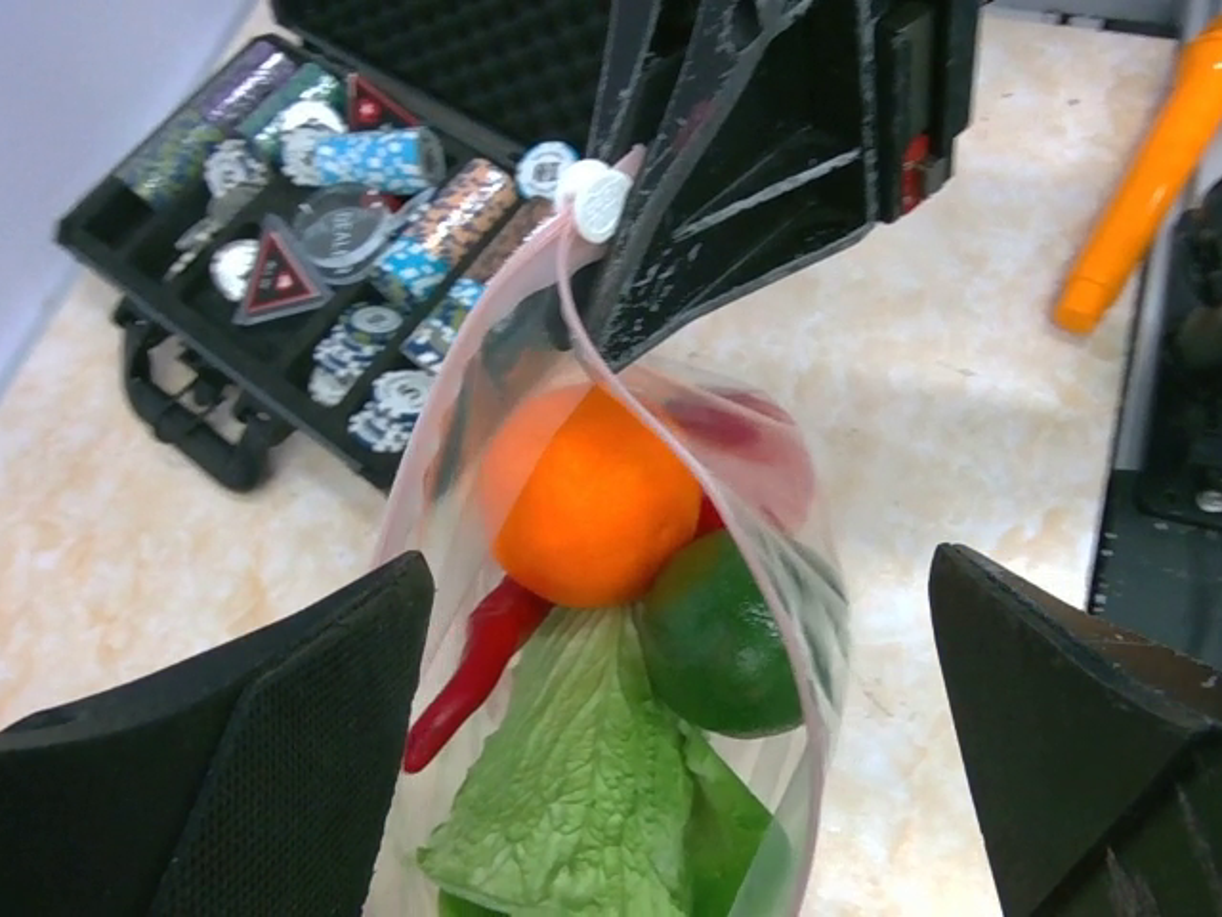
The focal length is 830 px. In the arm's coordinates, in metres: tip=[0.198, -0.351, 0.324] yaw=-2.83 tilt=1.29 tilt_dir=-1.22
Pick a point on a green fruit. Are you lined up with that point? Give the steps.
Green fruit: at (709, 635)
Spot straight below the gripper: (727, 653)
Gap right in the picture ≈ -0.005 m
Gap up in the picture ≈ 0.006 m
Picture right, in the arm's axes = (cos(yaw), sin(yaw)) = (cos(-2.83), sin(-2.83)) = (-0.952, -0.307)
Picture up, in the arm's axes = (-sin(yaw), cos(yaw)) = (0.307, -0.952)
Move = gap right × picture right + gap up × picture up = -0.005 × (-0.952, -0.307) + 0.006 × (0.307, -0.952) = (0.007, -0.004) m
Target = tip + move = (0.198, -0.351) + (0.007, -0.004) = (0.205, -0.355) m
Length of the move = √(0.007² + (-0.004)²) = 0.008 m
Lined up (within 0.02 m)? 0.008 < 0.02, so yes
